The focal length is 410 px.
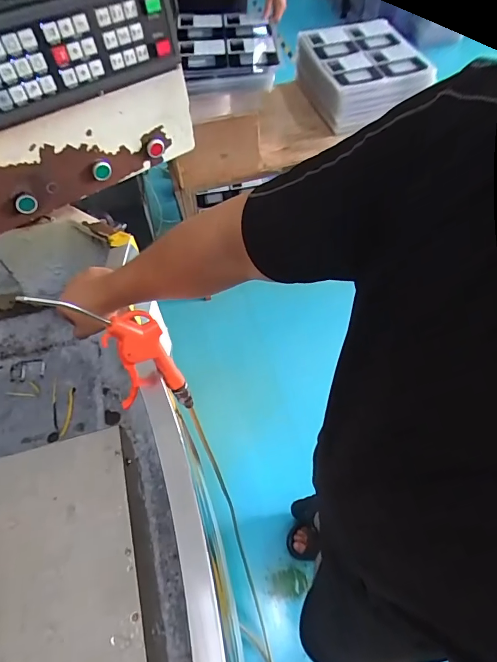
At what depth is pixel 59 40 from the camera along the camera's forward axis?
0.508 metres

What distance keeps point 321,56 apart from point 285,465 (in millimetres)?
1432

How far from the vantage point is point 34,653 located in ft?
1.729

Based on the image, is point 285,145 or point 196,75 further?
point 285,145

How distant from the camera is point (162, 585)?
67.6 centimetres

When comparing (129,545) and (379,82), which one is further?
(379,82)

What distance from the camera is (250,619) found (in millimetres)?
1125

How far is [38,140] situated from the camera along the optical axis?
0.569 metres

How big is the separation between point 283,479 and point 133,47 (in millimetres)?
1253

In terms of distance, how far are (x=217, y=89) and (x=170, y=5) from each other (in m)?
0.623

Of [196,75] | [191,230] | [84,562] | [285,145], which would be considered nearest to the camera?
[191,230]

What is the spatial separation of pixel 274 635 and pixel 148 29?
139.3 cm

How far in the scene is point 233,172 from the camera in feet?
4.186

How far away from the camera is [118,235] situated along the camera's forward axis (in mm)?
658

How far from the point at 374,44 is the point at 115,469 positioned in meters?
1.596

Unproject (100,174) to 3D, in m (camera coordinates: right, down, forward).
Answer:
(-0.239, -0.253, 0.656)

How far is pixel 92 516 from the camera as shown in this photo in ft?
2.029

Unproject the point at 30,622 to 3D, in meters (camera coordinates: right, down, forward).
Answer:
(-0.293, 0.391, 0.545)

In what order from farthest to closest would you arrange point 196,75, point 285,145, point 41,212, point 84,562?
point 285,145, point 196,75, point 41,212, point 84,562

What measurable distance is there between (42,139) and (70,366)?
51.0 centimetres

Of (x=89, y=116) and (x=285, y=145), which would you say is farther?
(x=285, y=145)

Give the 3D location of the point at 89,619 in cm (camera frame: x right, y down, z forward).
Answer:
(-21.5, 39.0, 54.8)

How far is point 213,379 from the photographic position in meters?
1.315
